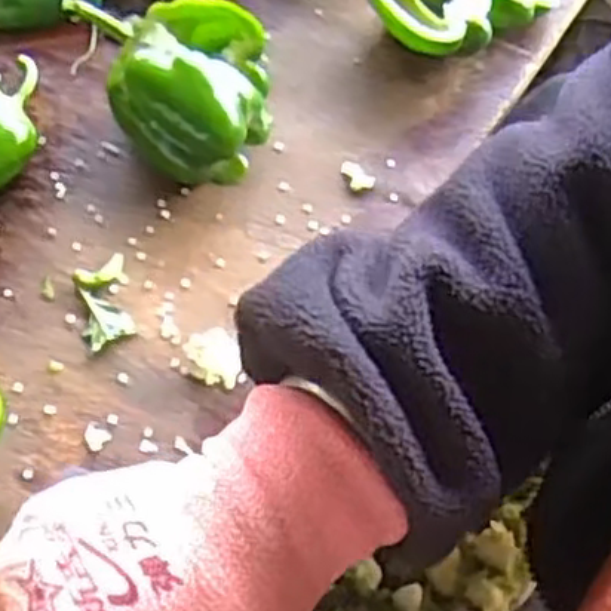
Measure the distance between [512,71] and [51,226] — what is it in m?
0.308

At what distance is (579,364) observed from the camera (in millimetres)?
295

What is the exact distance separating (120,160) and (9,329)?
0.129m

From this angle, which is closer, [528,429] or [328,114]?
[528,429]

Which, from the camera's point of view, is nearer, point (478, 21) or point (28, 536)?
point (28, 536)

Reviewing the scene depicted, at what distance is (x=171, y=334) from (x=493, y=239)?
289mm

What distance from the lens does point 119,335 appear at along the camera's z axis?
561 mm

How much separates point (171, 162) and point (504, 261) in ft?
1.114

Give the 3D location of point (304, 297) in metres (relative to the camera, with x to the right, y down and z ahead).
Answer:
(0.000, -0.002, 0.305)

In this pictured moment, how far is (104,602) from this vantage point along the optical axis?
0.269m

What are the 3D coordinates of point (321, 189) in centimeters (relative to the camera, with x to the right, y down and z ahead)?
(1.0, -7.0, 61.8)

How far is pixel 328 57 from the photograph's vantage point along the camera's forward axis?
674 mm

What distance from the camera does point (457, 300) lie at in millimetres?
298

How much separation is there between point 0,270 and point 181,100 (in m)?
0.141

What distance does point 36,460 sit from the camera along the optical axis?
1.719 feet

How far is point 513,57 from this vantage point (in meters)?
0.669

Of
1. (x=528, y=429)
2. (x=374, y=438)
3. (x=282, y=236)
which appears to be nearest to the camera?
(x=374, y=438)

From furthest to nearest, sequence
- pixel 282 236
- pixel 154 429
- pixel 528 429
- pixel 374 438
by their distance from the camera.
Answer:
1. pixel 282 236
2. pixel 154 429
3. pixel 528 429
4. pixel 374 438

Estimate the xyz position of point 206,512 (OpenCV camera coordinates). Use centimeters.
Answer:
(-2.8, 6.0, 29.2)

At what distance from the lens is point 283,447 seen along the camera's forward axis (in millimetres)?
297

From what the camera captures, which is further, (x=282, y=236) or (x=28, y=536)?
(x=282, y=236)

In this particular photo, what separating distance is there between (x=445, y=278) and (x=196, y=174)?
1.087 ft

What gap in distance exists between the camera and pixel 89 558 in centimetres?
27.8
